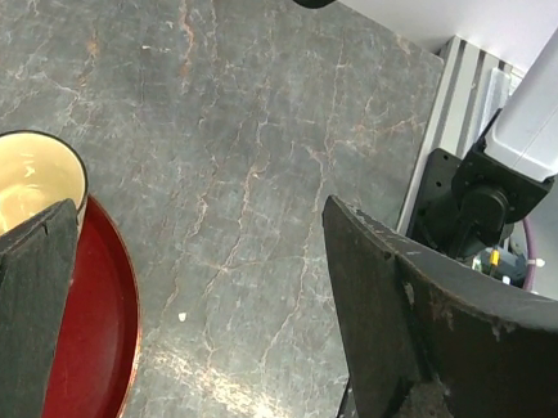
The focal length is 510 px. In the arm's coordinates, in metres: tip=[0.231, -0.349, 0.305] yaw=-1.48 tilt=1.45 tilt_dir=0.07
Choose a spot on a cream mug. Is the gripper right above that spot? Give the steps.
Cream mug: at (21, 187)
Going straight down, the gripper lands at: (131, 365)
Offset right in the picture ≈ -0.095 m
Offset up in the picture ≈ 0.115 m
Picture right, in the arm's axes = (cos(yaw), sin(yaw)) = (cos(-1.48), sin(-1.48)) = (0.091, -0.996)
Picture up, in the arm's axes = (-sin(yaw), cos(yaw)) = (0.996, 0.091)
Move = offset right × picture right + offset up × picture up = -0.095 × (0.091, -0.996) + 0.115 × (0.996, 0.091) = (0.106, 0.105) m
New position = tip + move = (0.231, -0.349) + (0.106, 0.105) = (0.337, -0.244) m
Distance to move = √(0.106² + 0.105²) = 0.149 m
Lined up (within 0.02 m)? 0.149 ≥ 0.02, so no
